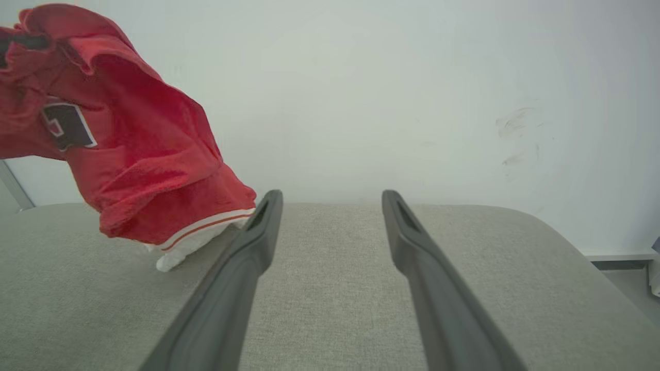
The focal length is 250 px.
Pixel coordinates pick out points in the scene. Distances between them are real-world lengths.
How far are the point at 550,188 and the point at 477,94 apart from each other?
1.081ft

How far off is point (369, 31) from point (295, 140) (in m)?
0.279

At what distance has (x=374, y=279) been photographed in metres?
0.310

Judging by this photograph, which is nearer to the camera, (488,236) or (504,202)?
(488,236)

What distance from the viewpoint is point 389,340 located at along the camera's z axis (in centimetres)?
24.3

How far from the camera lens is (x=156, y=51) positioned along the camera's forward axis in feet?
1.740

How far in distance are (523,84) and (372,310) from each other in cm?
56.3

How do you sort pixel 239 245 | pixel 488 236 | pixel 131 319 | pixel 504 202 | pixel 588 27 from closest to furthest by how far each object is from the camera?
pixel 239 245, pixel 131 319, pixel 488 236, pixel 588 27, pixel 504 202

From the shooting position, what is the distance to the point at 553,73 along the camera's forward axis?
1.664 ft

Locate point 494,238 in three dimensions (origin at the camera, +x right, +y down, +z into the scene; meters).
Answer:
(0.256, 0.086, 0.383)

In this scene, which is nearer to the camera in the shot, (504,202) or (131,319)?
(131,319)

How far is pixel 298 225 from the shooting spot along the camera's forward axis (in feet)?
1.362

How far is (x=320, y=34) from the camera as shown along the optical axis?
0.500 meters

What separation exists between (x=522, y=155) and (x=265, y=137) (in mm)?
612

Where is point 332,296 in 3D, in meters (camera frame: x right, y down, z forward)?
(0.005, 0.131, 0.289)

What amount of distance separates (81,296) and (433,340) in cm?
42.0

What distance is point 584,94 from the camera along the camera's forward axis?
520 millimetres

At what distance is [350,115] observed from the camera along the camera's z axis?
568mm

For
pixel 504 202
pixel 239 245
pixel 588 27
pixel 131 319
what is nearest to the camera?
pixel 239 245

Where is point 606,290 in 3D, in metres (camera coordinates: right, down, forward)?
(0.350, 0.136, 0.294)

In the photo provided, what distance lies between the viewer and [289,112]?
57.3 centimetres

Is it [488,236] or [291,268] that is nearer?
[291,268]

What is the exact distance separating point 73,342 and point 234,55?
52.4 cm
